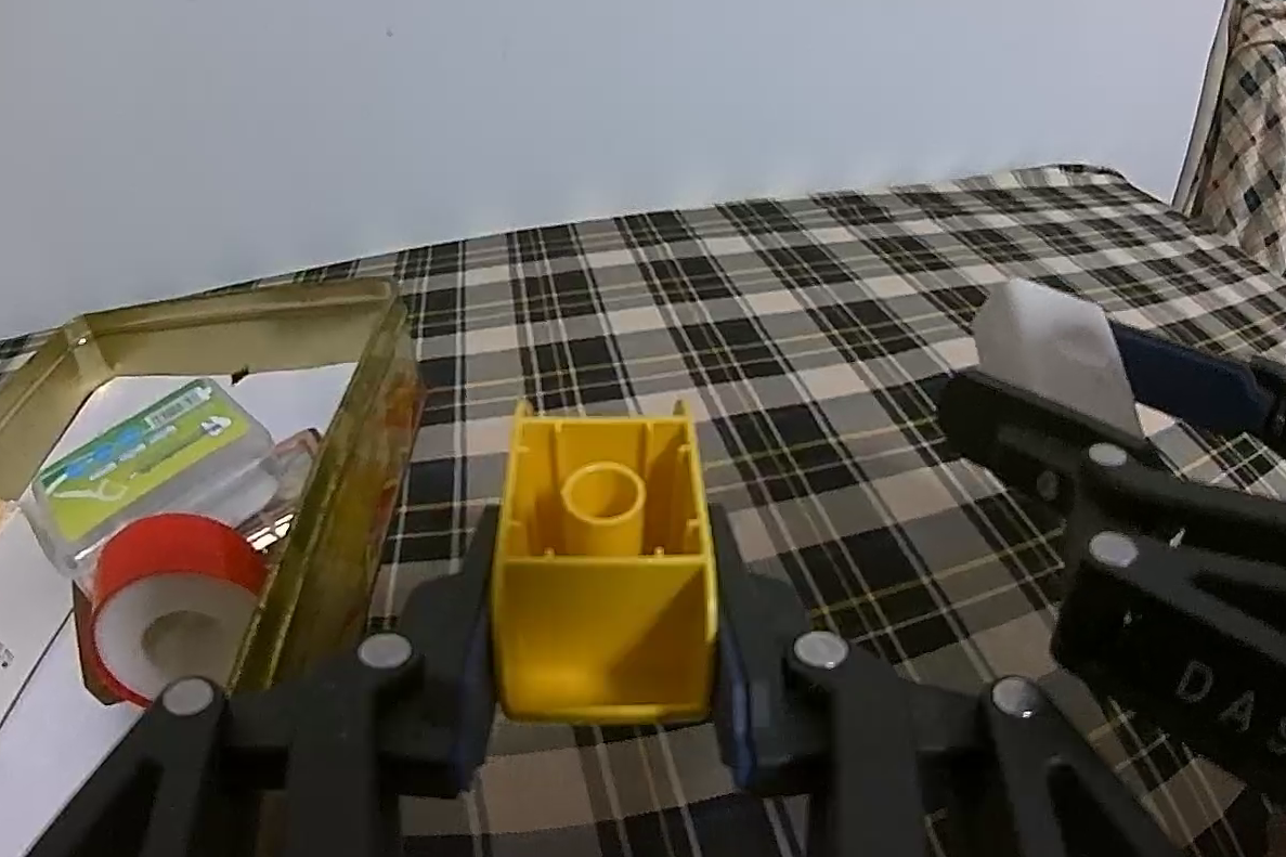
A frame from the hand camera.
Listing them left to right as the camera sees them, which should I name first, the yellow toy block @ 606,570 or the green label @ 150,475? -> the green label
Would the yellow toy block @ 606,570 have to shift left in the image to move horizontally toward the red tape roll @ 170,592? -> yes
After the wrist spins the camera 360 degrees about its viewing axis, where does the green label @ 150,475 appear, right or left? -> left
